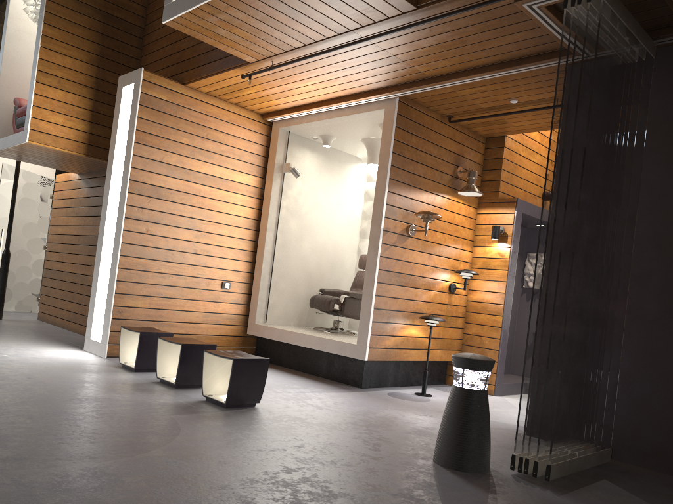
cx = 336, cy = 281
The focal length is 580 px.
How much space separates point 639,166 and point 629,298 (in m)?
0.96

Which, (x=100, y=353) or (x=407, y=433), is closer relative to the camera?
(x=407, y=433)

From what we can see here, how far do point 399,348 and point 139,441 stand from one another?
3441 mm

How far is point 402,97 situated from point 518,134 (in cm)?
194

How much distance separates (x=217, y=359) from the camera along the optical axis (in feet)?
15.5

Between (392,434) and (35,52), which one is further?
(35,52)

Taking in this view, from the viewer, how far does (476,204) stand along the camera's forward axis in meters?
7.09

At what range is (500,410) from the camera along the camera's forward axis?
19.0 ft

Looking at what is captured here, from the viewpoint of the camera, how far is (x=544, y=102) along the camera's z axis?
5697 millimetres

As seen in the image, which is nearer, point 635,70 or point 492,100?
point 635,70

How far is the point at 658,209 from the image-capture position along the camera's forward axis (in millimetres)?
4215

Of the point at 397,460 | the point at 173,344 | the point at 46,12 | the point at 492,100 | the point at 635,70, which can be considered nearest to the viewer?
the point at 397,460

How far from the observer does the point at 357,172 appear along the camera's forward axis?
8.26 metres

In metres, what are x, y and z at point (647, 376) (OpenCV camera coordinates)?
(2.22, 0.68, 4.16)

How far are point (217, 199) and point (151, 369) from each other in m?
2.28

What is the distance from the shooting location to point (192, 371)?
16.3 ft

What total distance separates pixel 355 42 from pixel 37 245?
7399 mm

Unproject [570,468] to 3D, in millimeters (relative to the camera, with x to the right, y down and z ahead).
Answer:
(1441, 1160, 3590)

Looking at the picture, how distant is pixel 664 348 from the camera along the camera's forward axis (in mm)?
4097

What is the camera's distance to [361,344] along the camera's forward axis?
19.4ft

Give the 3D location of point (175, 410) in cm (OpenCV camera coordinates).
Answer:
(-114, 92, 415)

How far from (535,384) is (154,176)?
4.59 meters

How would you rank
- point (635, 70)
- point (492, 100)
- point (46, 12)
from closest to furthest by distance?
point (635, 70)
point (492, 100)
point (46, 12)
